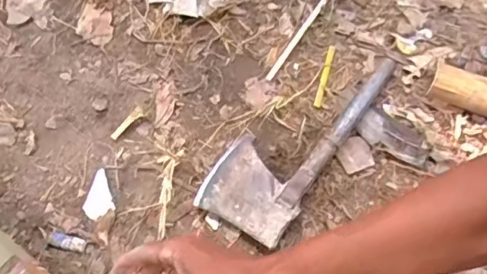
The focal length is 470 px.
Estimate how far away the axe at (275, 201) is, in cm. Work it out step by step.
Endpoints: (388, 59), (264, 245)
True size ≈ 30.1 cm
Size in the image = √((388 − 264)² + (245 − 59)²) = 224 px
Depth = focal length × true size / size in the image = 470 × 30.1 / 224 = 63.2 cm
